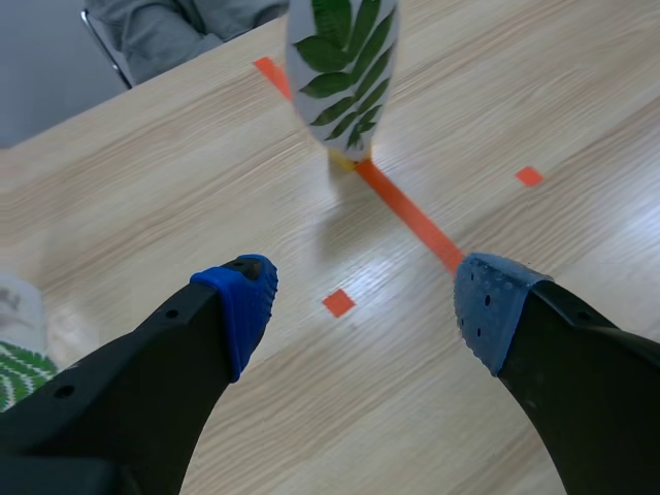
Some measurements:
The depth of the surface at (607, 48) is 45 cm.
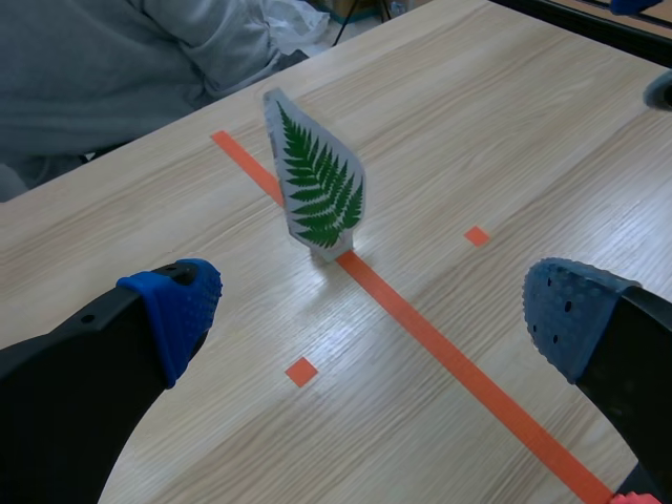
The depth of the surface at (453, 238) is 41 cm.
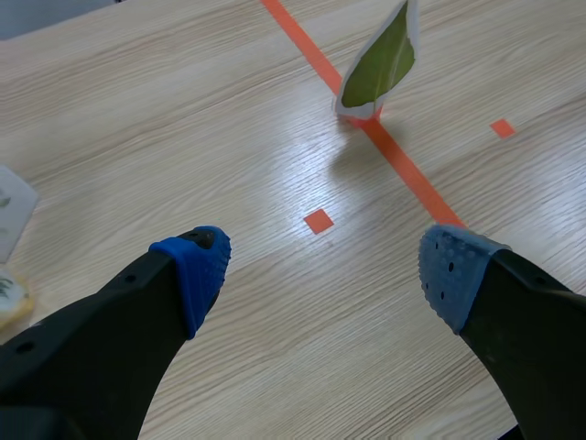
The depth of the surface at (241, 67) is 40 cm.
